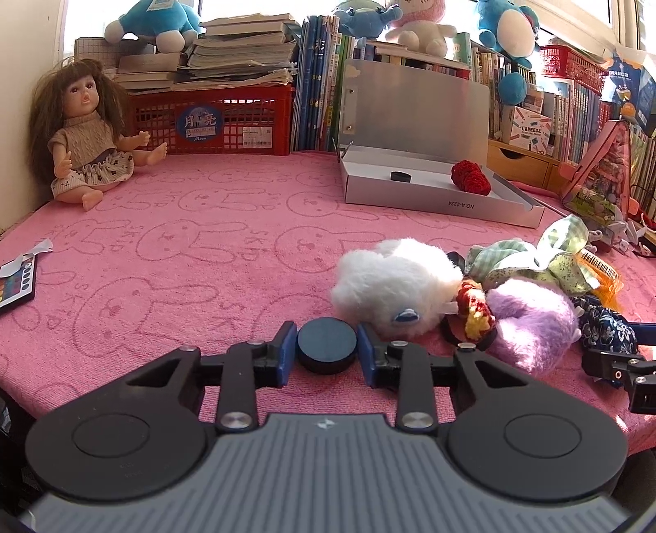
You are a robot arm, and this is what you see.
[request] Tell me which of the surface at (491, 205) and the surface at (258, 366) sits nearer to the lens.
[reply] Measured from the camera, the closer of the surface at (491, 205) and the surface at (258, 366) is the surface at (258, 366).
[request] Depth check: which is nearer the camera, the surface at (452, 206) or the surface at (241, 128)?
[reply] From the camera's viewpoint, the closer of the surface at (452, 206) and the surface at (241, 128) is the surface at (452, 206).
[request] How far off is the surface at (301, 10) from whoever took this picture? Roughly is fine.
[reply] The surface at (301, 10) lies at roughly 617 millimeters from the camera.
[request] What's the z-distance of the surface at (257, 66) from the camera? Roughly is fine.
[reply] The distance from the camera to the surface at (257, 66) is 464 millimeters.
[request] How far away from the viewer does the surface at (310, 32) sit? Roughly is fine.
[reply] In camera coordinates, the surface at (310, 32) has a depth of 472 millimeters.
